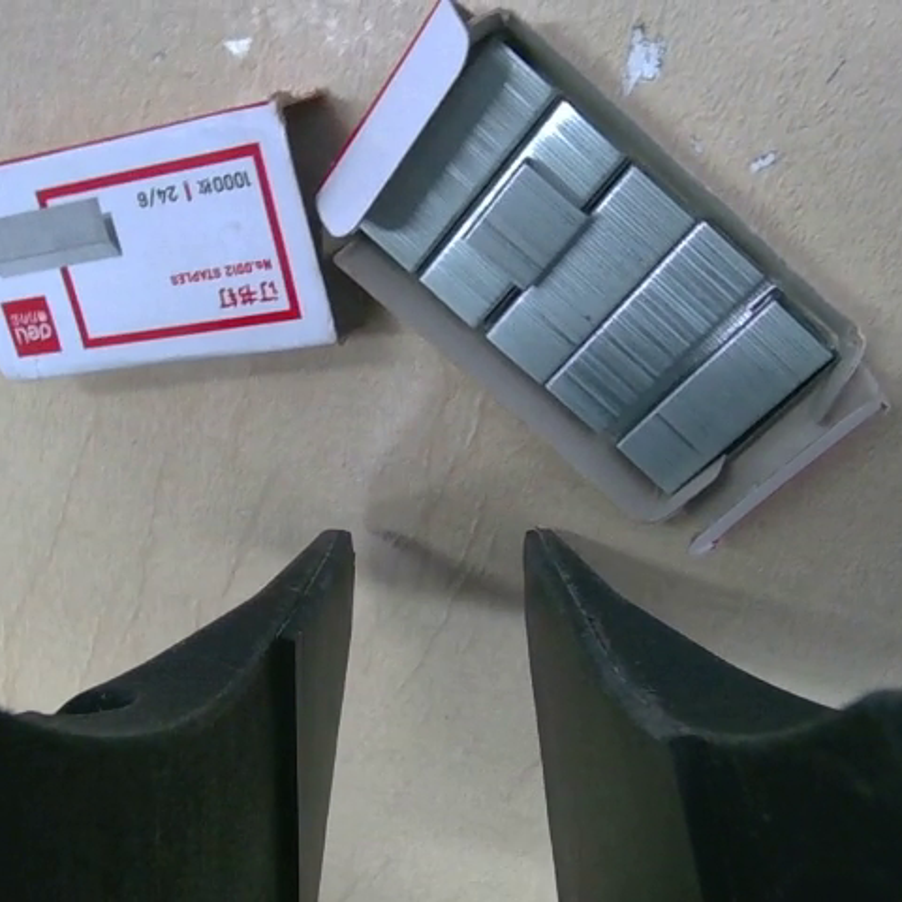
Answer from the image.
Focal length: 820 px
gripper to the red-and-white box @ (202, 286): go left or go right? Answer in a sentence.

To reach the red-and-white box @ (202, 286), the hand has to go left.

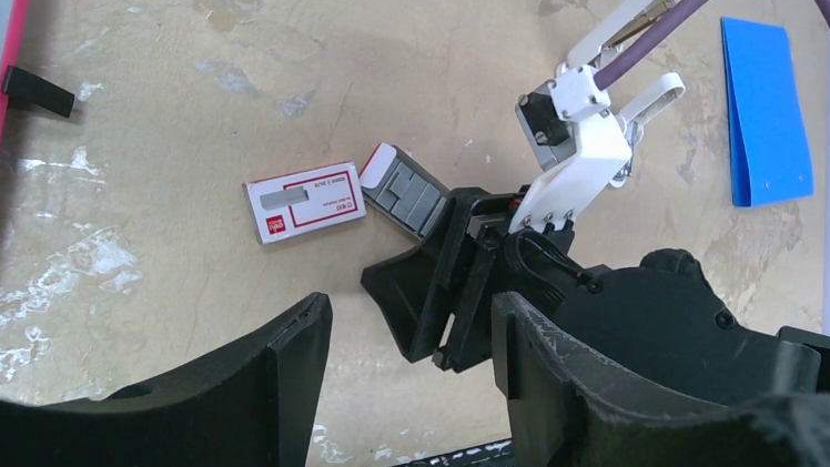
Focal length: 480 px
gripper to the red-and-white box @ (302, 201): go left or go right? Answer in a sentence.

To reach the red-and-white box @ (302, 201), the hand has to go left.

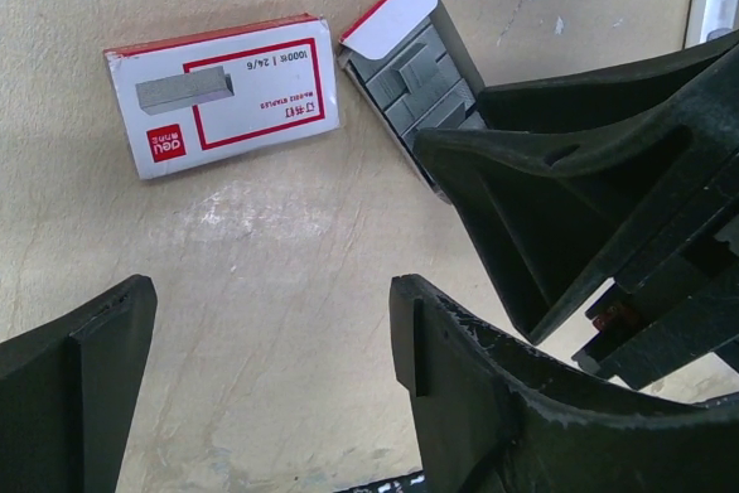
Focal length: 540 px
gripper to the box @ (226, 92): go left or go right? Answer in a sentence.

To reach the box @ (226, 92), the hand has to go left.

